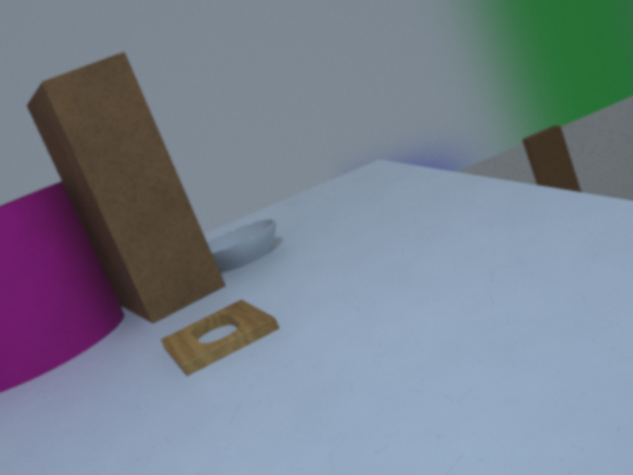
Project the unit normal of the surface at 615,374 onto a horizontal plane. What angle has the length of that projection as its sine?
~0°
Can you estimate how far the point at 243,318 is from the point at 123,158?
~20.1 centimetres
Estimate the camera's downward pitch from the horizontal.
~13°
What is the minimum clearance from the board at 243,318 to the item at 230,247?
~13.4 centimetres
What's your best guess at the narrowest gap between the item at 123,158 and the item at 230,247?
~0.4 centimetres
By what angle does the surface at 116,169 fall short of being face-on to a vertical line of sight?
~90°
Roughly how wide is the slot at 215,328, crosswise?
~3.2 centimetres
